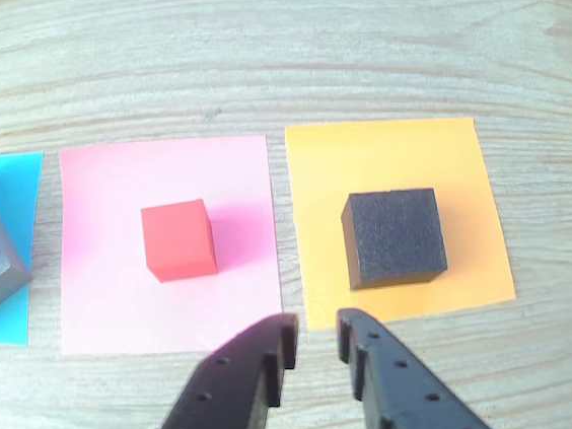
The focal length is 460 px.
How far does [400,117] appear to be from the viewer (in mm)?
337

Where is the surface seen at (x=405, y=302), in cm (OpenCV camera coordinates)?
(7.9, 5.9, 29.5)

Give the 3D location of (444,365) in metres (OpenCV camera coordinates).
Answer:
(0.108, 0.104, 0.288)

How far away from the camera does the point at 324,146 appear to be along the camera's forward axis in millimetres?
328

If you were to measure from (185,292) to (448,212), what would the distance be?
18.9cm

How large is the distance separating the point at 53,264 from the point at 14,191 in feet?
0.227

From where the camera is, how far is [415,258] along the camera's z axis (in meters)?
0.271

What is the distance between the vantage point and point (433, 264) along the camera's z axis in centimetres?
27.0

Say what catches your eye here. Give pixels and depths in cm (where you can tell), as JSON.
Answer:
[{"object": "tiny red cube", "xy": [177, 240], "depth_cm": 26.7}, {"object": "pink paper square", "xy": [100, 267], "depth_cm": 29.7}, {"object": "orange paper square", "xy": [384, 157]}, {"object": "small dark grey block", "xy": [395, 238], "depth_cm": 27.4}]

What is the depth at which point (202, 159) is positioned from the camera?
321 millimetres

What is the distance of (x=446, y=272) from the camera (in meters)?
0.301

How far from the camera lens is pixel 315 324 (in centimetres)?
29.1

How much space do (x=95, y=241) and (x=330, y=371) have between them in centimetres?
18.1

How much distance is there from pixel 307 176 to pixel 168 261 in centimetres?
11.4

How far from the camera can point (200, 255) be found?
26.5 cm
